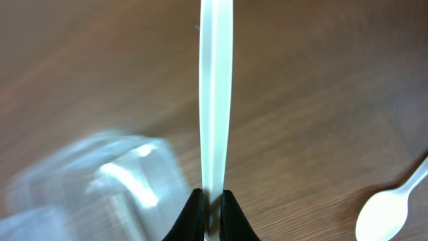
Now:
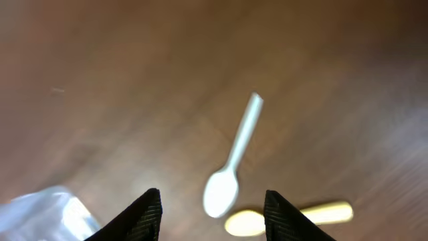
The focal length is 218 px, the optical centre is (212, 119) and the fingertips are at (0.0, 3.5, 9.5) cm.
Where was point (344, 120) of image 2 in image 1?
out of view
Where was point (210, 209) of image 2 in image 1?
[362, 236]
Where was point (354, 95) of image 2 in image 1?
out of view
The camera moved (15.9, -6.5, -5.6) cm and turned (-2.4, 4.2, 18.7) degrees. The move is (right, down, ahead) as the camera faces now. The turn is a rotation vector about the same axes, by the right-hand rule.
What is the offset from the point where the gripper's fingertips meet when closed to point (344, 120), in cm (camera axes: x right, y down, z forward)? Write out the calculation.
In image 1: out of view, so can't triangulate
Depth by eye ≈ 26.9 cm
Right of the camera ≈ 16.6 cm
Down from the camera ≈ 0.1 cm
From the fingertips = (right, down, depth) − fingertips = (16.6, 0.1, 26.9) − (0.0, 3.5, 9.5) = (16.6, -3.4, 17.4) cm
If I closed now, would that point be between the fingertips? no
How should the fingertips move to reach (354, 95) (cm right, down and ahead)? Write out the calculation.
In image 1: out of view, so can't triangulate
Depth by eye ≈ 26.5 cm
Right of the camera ≈ 17.6 cm
Down from the camera ≈ -3.0 cm
From the fingertips = (right, down, depth) − fingertips = (17.6, -3.0, 26.5) − (0.0, 3.5, 9.5) = (17.6, -6.5, 17.0) cm
If I closed now, would that point be between the fingertips? no
